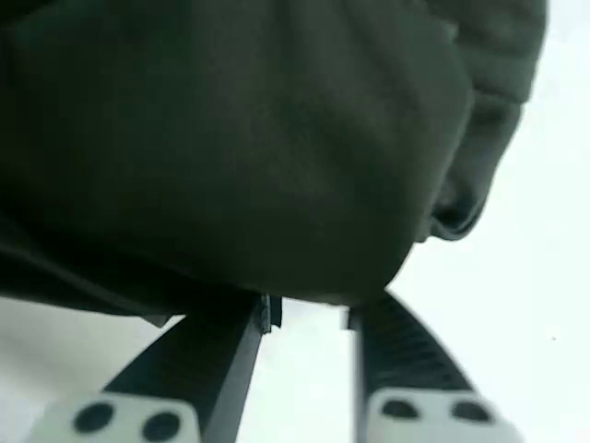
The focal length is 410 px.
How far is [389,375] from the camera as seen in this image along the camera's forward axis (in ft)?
0.281

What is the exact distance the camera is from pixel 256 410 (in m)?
0.169

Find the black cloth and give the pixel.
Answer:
(231, 138)

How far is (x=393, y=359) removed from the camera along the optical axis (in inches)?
3.55

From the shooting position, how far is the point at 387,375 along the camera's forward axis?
0.281 feet

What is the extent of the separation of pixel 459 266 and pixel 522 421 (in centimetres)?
7.9

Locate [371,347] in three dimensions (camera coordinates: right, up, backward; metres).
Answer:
(0.015, -0.029, -0.095)

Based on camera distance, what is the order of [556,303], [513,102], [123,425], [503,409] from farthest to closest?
[503,409] > [556,303] > [513,102] > [123,425]

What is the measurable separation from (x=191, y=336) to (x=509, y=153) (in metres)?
0.088

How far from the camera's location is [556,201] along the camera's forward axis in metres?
0.106

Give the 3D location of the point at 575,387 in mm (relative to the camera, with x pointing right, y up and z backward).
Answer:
(93, -57, -142)

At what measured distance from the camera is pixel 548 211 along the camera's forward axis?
10.7 cm

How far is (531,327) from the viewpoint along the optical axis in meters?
0.129

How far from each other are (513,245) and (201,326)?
86 mm

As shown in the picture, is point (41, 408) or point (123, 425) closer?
point (123, 425)

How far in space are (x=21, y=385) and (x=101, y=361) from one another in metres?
0.048

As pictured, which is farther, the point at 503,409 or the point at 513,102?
the point at 503,409

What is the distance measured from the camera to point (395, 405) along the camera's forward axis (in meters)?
0.076
